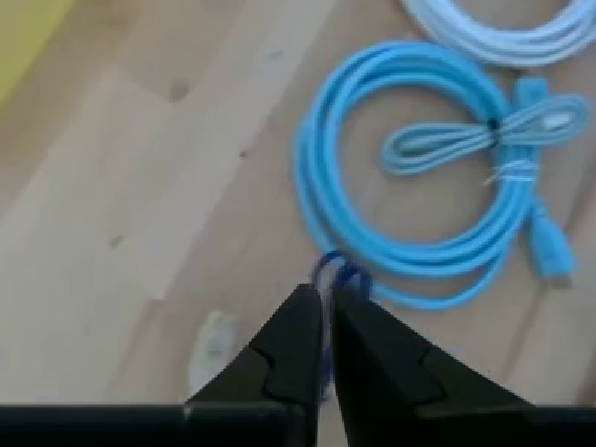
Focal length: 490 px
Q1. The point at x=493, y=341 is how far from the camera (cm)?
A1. 27.4 cm

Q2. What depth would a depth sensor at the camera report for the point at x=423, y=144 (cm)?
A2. 26.9 cm

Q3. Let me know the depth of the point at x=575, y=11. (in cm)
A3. 29.4 cm

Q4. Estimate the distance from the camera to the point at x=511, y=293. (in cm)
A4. 27.9 cm

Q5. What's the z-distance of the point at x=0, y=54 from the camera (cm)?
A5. 24.4 cm

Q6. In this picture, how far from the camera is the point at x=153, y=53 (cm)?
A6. 26.1 cm

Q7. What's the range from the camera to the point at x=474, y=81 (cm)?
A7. 27.5 cm

